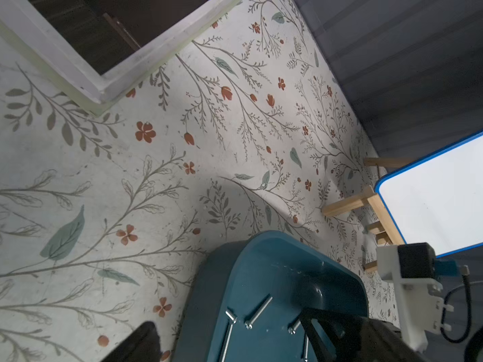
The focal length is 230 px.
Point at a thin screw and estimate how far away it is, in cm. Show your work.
Position in the image: (266, 302)
Edges: (246, 327), (272, 297)
Apparent size = √((272 - 246)² + (327 - 297)²) = 40 px
Real size ≈ 4.2 cm
Distance from the camera = focal length · real size / apparent size = 230 · 4.2 / 40 = 24.1 cm
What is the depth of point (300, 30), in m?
0.37
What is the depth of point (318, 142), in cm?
37.7
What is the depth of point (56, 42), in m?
0.12
